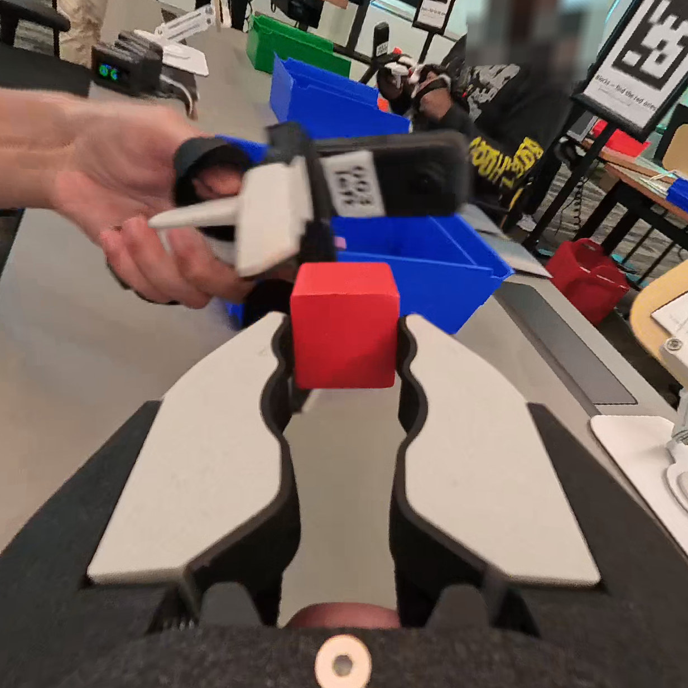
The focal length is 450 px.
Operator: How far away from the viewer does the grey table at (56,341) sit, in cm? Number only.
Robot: 34.2
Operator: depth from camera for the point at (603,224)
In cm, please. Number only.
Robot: 403.6
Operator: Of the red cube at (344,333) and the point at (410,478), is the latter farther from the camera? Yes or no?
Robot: no
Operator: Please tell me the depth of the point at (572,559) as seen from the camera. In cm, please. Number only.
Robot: 6.3
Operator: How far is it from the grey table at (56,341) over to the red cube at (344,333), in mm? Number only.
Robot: 305
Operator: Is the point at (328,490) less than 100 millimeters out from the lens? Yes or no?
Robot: no
